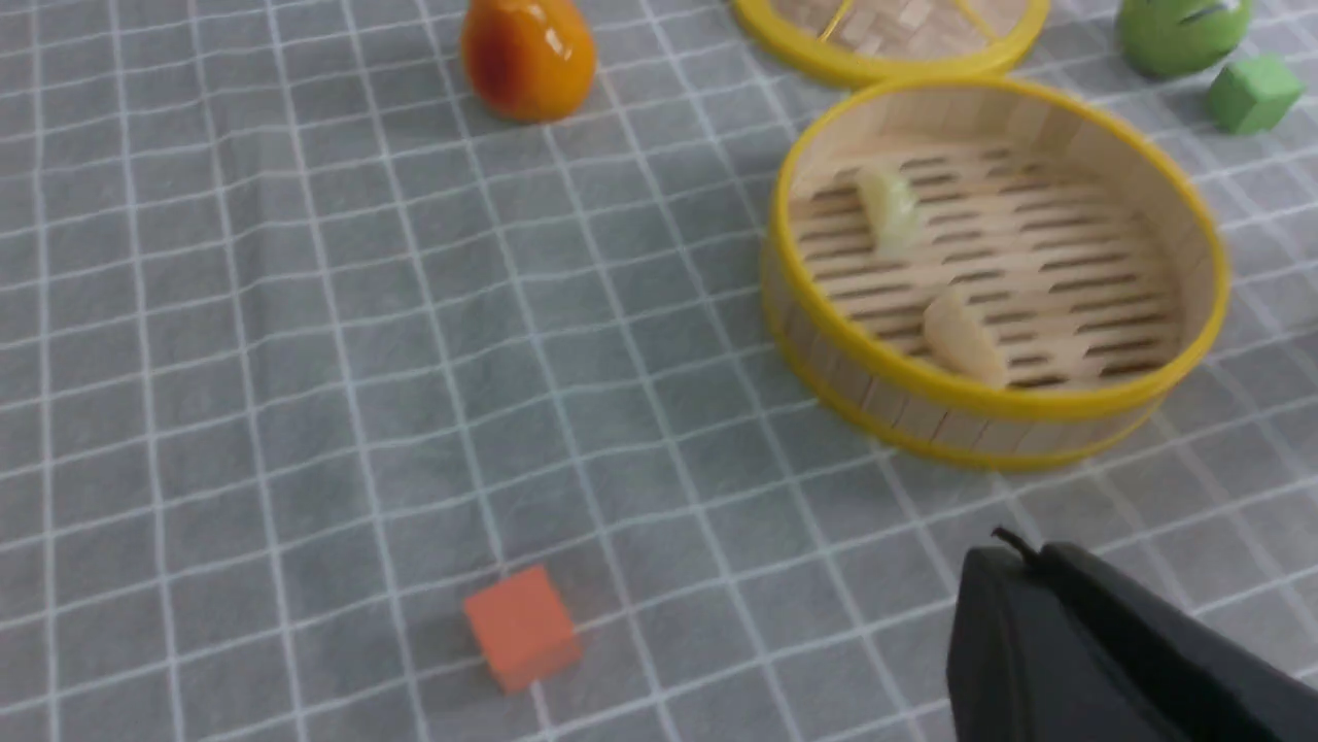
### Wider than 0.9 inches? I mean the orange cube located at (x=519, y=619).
yes

